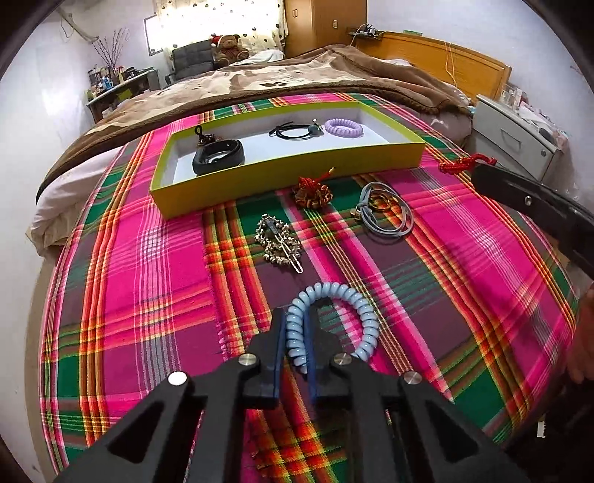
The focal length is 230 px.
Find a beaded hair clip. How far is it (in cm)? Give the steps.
Position in the image: (278, 242)
Endpoints: (254, 233), (301, 250)
Apparent size = √((301 - 254)² + (250 - 233)²) = 50 px
Real size ≈ 3.7 cm
Depth = focal length · real size / apparent size = 230 · 3.7 / 50 = 17.0 cm
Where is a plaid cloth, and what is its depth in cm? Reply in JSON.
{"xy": [149, 297], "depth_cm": 13.6}
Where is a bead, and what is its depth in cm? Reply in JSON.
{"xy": [293, 130], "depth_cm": 27.4}
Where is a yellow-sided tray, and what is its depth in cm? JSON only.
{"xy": [223, 197], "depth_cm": 18.4}
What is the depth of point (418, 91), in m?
0.618
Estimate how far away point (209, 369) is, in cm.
10.9
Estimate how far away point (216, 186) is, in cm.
17.3
